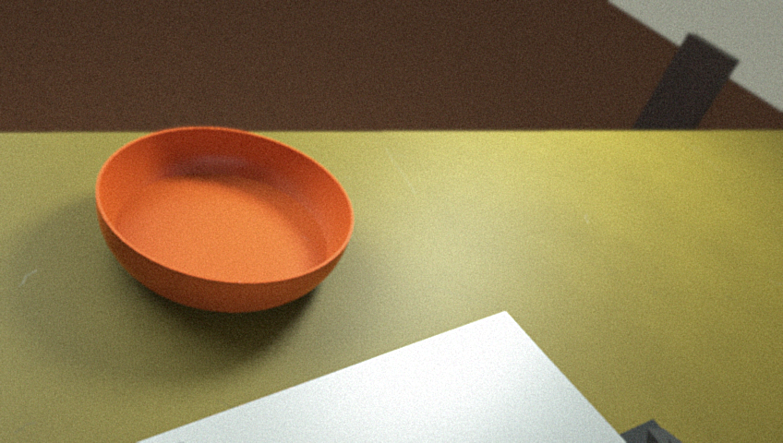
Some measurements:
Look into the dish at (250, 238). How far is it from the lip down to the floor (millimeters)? 26
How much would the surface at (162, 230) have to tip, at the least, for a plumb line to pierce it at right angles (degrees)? 0
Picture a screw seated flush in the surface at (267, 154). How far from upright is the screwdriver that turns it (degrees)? 82
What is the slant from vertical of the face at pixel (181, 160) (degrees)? 23
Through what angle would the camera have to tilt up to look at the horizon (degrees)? 35
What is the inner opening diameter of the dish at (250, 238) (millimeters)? 125
